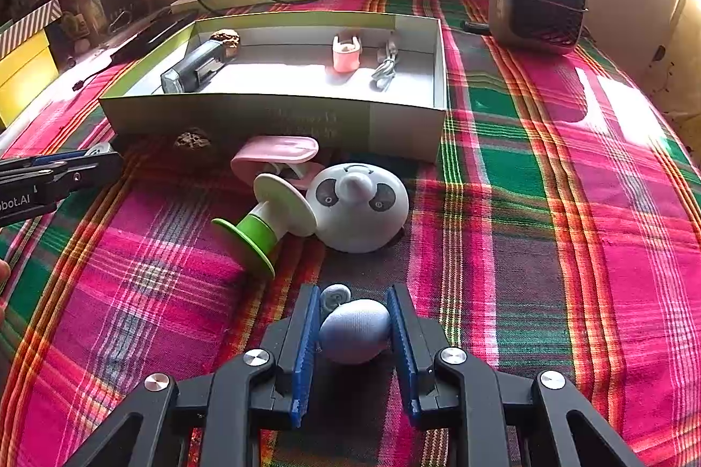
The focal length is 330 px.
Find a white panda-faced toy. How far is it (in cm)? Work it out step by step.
Position in the image: (359, 203)
Edges: (348, 163), (371, 251)
Apparent size = √((371 − 348)² + (251 − 163)²) = 91 px
Actual size ≈ 4.0 cm
Depth = focal length × actual size ÷ apparent size = 330 × 4.0 ÷ 91 = 14.5 cm
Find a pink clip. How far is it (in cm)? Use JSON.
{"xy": [285, 157], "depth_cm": 14.7}
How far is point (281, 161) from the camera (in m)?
0.148
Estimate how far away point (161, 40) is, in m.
0.334
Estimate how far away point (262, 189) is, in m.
0.133
